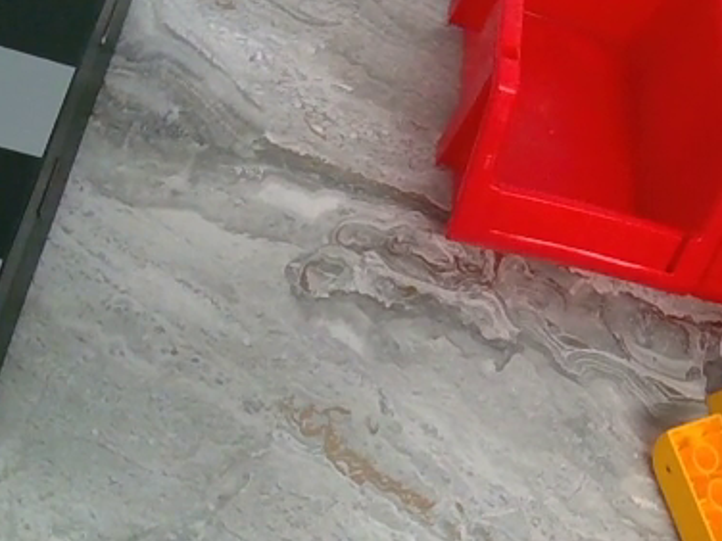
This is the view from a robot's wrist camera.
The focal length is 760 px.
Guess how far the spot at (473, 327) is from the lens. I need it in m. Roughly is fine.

0.33 metres from the camera.

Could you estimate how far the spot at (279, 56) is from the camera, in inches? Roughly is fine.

About 14 inches.

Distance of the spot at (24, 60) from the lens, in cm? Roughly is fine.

Around 28 centimetres.

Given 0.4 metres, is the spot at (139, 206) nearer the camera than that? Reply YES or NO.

YES

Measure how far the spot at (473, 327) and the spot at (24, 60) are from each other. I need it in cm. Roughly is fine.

About 20 centimetres.

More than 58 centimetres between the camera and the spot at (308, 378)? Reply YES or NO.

NO

